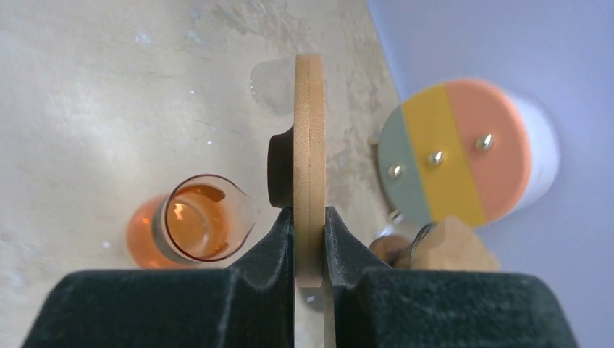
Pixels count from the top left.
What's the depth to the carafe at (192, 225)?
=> Approx. 26.6 centimetres.
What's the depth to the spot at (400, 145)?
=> Approx. 54.2 centimetres.
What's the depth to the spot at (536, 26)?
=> Approx. 53.1 centimetres.
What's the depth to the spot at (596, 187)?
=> Approx. 50.4 centimetres.
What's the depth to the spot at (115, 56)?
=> Approx. 36.5 centimetres.
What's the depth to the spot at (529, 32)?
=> Approx. 53.9 centimetres.
